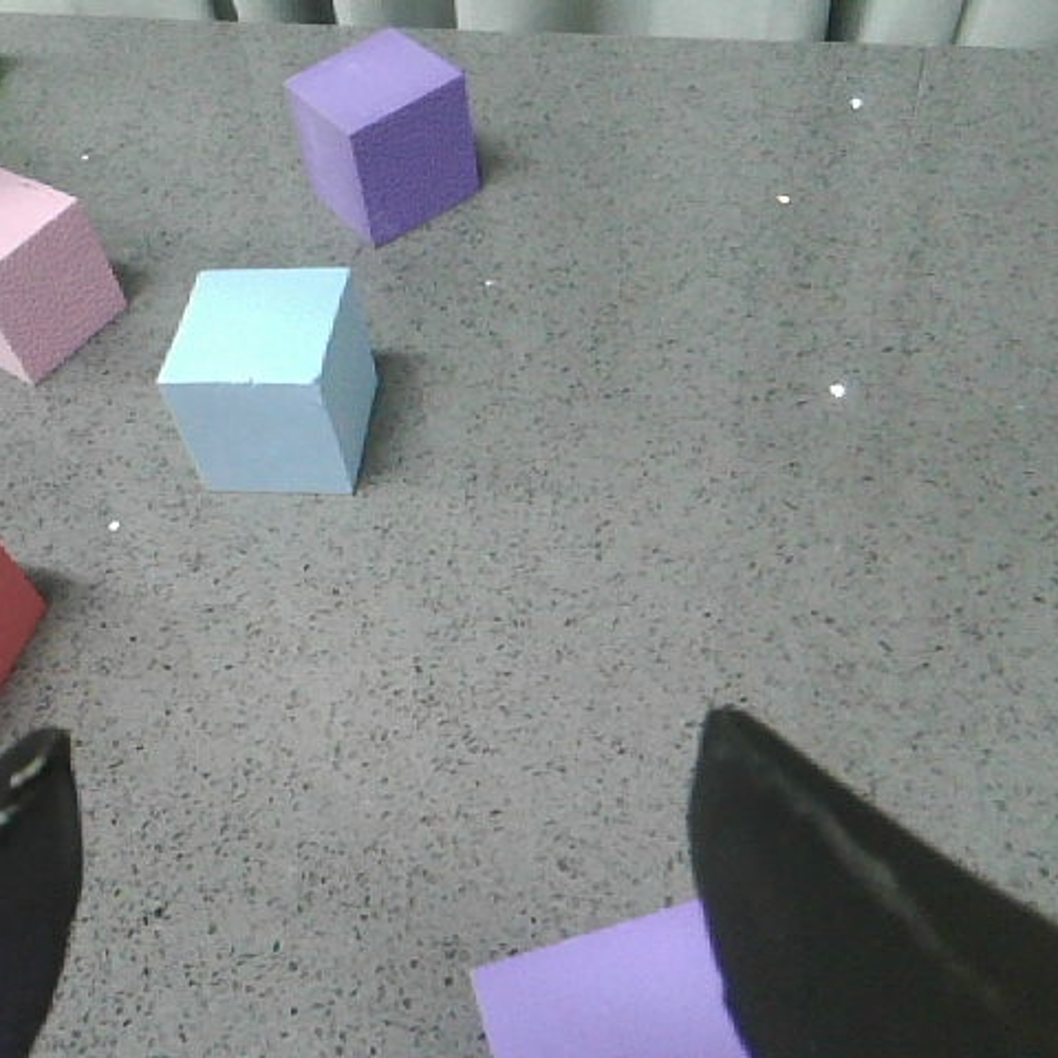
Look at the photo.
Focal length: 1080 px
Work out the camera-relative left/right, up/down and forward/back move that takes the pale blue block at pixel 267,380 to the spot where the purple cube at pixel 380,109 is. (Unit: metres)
0.038 to the right; 0.124 up; 0.093 forward

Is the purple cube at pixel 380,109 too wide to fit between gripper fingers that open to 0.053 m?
yes

